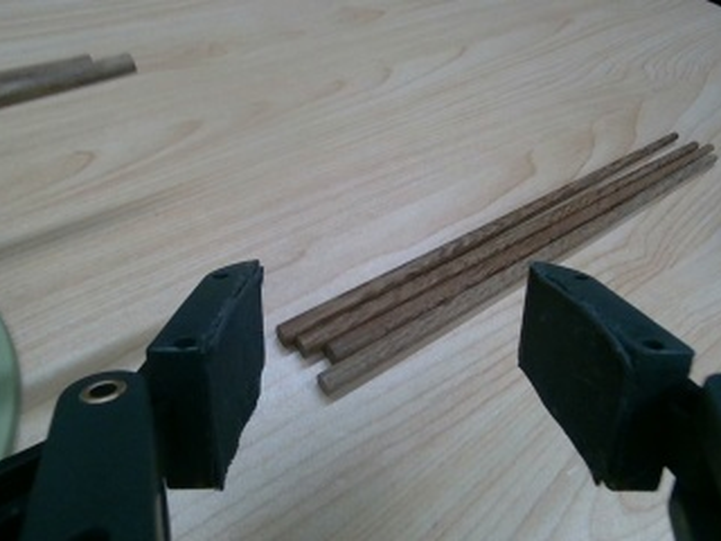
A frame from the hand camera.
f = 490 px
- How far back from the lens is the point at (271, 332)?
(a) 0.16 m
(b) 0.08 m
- (a)
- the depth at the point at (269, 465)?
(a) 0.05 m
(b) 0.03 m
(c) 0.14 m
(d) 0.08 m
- (c)
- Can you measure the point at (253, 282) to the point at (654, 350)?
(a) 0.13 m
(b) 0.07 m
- (b)
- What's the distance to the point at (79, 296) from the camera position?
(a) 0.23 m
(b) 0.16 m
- (b)
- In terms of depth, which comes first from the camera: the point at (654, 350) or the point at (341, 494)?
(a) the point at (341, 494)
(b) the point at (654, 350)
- (b)
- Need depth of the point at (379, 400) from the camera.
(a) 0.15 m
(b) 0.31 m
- (a)
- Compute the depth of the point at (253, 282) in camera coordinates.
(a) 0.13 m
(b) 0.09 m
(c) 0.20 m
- (b)
